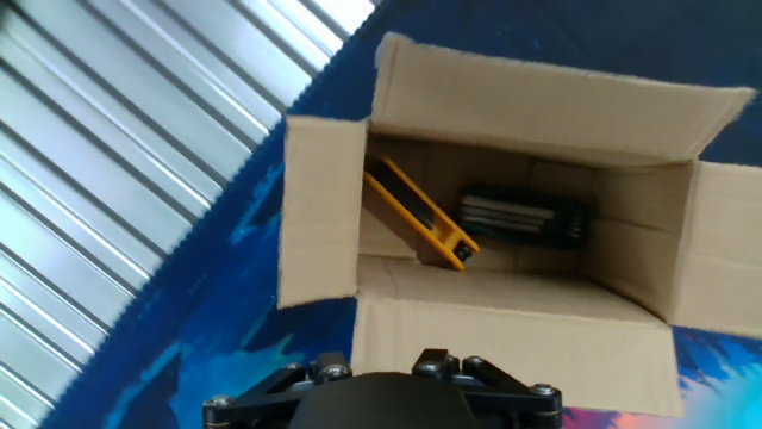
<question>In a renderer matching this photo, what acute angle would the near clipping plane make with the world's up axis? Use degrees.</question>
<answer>85</answer>
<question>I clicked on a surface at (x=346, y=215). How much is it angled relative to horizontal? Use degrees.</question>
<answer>42</answer>
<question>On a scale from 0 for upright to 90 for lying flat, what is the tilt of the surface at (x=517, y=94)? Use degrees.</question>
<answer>46</answer>
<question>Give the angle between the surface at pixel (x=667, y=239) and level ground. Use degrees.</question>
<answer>89</answer>
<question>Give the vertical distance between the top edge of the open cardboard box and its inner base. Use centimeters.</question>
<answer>17.2</answer>
